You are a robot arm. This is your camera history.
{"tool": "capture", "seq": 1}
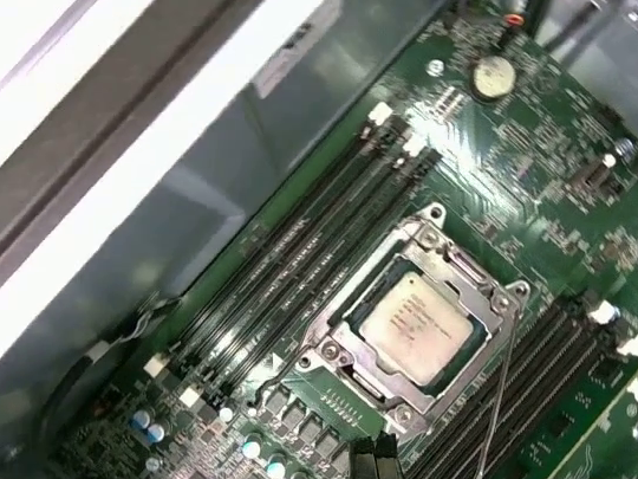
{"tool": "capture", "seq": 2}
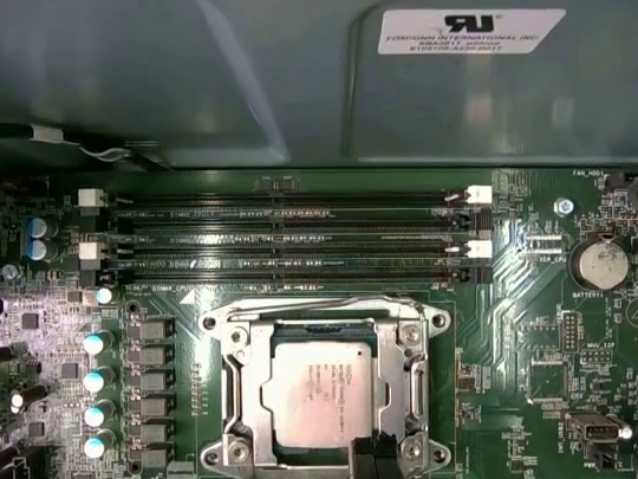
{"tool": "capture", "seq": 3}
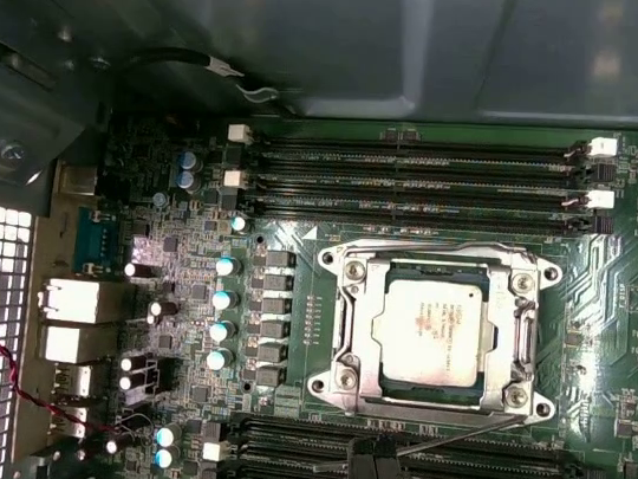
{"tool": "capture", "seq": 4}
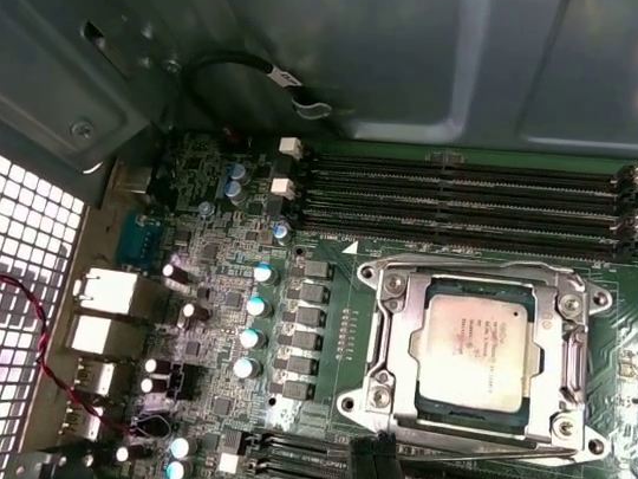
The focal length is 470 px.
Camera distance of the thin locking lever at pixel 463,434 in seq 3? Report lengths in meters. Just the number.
0.188
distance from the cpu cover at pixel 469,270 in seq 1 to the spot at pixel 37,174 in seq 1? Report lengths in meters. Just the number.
0.184
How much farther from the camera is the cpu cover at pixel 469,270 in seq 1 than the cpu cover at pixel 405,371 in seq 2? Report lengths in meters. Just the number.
0.033
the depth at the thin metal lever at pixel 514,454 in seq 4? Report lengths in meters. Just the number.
0.169
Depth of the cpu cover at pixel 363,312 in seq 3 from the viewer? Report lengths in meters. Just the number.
0.196
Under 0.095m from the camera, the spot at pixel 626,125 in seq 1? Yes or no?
no
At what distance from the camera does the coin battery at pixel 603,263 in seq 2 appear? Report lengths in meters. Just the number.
0.182
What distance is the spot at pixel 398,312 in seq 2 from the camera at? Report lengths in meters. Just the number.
0.188
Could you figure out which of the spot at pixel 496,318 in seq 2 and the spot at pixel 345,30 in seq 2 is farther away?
spot at pixel 496,318 in seq 2
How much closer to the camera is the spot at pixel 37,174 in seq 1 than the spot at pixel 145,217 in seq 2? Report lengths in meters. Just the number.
0.122
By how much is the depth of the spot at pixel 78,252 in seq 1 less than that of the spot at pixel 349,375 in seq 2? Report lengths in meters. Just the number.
0.109
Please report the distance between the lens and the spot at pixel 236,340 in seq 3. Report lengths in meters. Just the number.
0.211
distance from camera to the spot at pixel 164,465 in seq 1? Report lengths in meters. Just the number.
0.216
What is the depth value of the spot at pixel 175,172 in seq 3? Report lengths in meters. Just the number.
0.225
